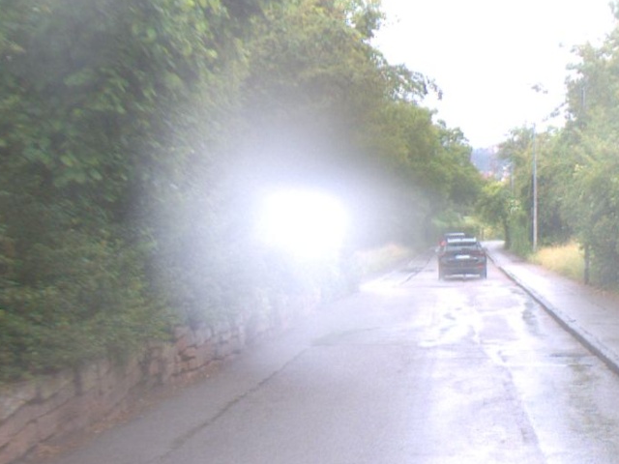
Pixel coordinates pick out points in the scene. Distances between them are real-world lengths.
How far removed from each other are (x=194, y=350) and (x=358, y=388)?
183 centimetres

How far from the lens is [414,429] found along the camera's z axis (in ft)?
43.2

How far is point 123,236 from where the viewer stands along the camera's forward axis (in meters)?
13.8

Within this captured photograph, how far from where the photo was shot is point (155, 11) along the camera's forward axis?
1078cm

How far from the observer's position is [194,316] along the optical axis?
684 inches

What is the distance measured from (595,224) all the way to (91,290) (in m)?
25.9

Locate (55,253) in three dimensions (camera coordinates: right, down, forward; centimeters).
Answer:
(-186, 15, 1188)

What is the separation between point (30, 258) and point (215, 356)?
732cm

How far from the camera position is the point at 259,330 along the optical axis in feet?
72.3

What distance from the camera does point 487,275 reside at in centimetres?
5542

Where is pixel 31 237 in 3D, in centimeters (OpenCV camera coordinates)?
(-197, 4, 1150)

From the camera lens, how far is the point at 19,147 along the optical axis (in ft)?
38.6

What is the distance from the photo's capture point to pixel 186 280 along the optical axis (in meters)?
16.6

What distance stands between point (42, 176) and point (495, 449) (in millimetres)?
4179

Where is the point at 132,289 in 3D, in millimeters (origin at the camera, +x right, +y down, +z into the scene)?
(-1528, 481, 14010)

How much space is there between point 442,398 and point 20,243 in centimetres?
602

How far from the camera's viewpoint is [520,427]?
13179 mm

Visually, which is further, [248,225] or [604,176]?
[604,176]

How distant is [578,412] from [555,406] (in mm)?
520
